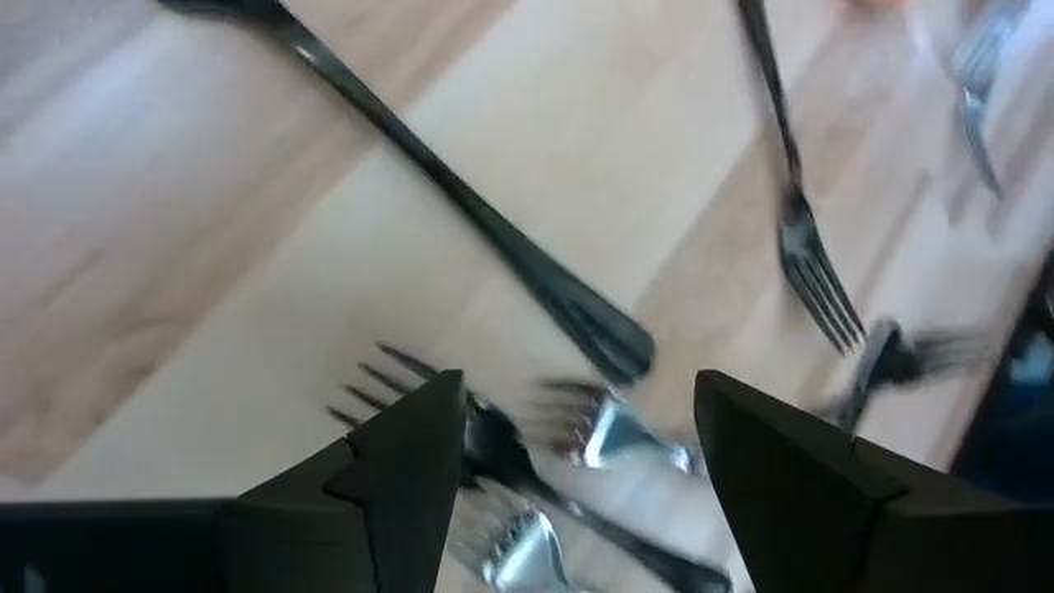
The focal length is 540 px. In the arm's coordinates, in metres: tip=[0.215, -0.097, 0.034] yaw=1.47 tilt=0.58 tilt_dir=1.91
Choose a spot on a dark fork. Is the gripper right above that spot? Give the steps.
Dark fork: at (514, 249)
Spot straight below the gripper: (495, 358)
Gap right in the image ≈ 0.006 m
Gap up in the image ≈ 0.029 m
Image right, in the arm's axes = (cos(yaw), sin(yaw)) = (cos(1.47), sin(1.47)) = (0.101, 0.995)
Image up, in the arm's axes = (-sin(yaw), cos(yaw)) = (-0.995, 0.101)
Move = gap right × image right + gap up × image up = 0.006 × (0.101, 0.995) + 0.029 × (-0.995, 0.101) = (-0.028, 0.009) m
Target = tip + move = (0.215, -0.097) + (-0.028, 0.009) = (0.187, -0.088) m
Length of the move = √((-0.028)² + 0.009²) = 0.029 m
Lined up (within 0.02 m)? 0.029 ≥ 0.02, so no
